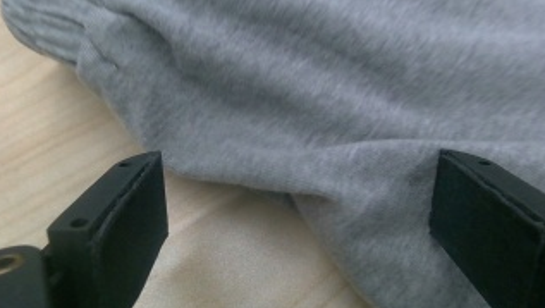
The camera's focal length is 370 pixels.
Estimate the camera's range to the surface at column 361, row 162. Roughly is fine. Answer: Approx. 10 centimetres
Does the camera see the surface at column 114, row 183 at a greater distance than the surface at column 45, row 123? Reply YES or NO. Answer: NO
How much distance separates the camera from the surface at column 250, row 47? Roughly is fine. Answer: Approx. 10 centimetres
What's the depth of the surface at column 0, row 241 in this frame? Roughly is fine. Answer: Approx. 12 centimetres
